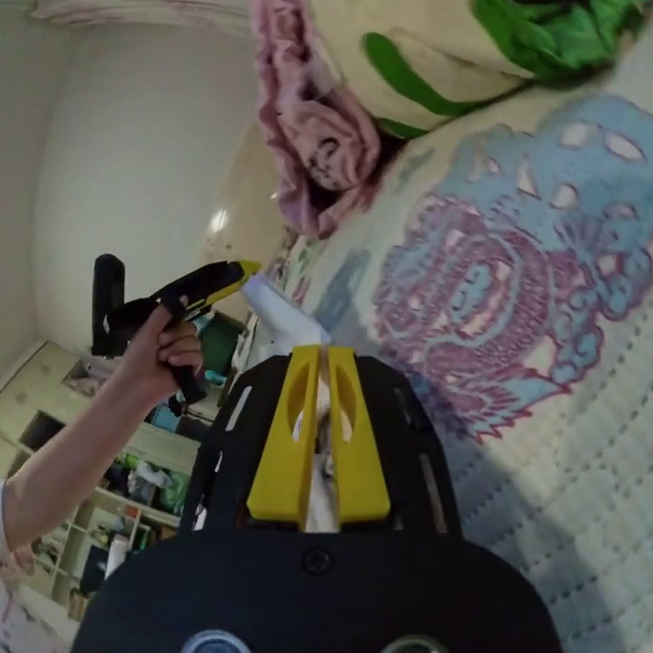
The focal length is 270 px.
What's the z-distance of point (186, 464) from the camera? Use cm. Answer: Close to 345.4 cm.
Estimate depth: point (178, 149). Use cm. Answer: Estimated at 254.1 cm.
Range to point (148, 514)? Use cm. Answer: Looks like 270.4 cm.
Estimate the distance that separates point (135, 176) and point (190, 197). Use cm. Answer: roughly 83.3 cm
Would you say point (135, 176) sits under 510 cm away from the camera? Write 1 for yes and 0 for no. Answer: 1
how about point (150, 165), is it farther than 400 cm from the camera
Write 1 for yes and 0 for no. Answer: 0
